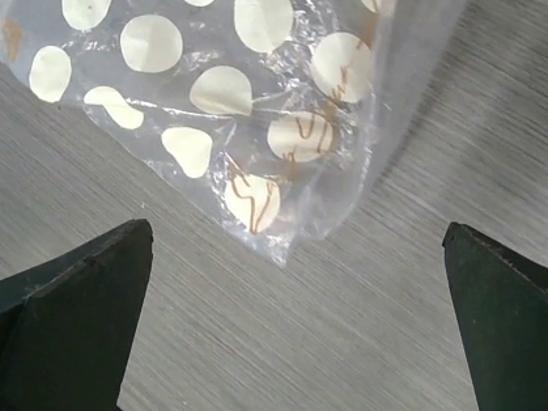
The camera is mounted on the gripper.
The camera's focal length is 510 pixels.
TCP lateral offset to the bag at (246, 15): 23 mm to the left
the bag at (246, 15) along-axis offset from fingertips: 110 mm
